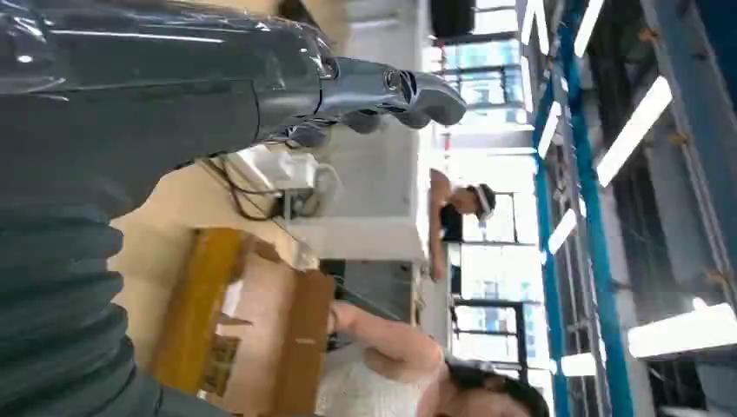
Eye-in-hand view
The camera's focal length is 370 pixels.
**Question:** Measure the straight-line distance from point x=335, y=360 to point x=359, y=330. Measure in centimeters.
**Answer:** 13.3 centimeters.

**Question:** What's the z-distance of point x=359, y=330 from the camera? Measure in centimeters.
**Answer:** 95.1 centimeters.

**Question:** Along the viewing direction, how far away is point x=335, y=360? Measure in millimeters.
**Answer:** 1007 millimeters.

